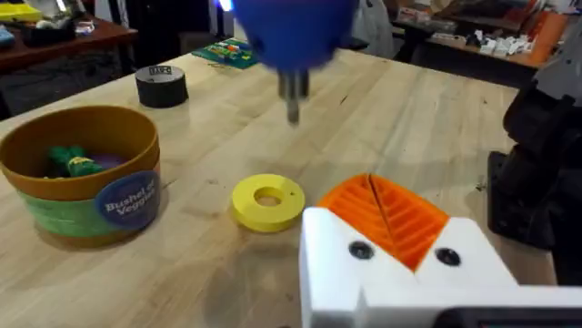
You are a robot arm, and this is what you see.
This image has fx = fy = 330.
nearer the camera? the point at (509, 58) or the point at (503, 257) point at (503, 257)
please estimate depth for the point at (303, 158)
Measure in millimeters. 499
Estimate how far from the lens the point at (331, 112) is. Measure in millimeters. 631
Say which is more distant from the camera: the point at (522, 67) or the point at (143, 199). point at (522, 67)
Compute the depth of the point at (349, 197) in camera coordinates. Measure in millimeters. 146
